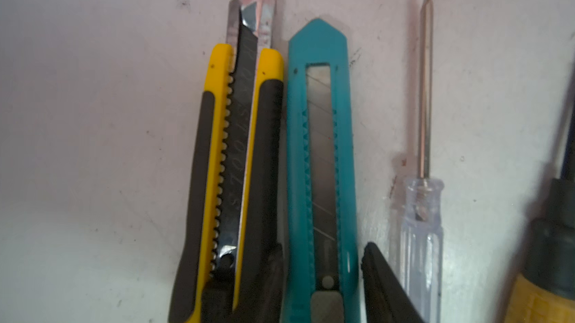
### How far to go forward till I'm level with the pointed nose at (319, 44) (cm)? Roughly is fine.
3 centimetres or so.

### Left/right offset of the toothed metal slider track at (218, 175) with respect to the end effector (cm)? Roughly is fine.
Looks like 4 centimetres to the left.

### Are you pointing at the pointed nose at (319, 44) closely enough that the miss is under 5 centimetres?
No

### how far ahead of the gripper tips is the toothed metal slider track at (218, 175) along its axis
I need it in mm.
Around 12 millimetres to go.

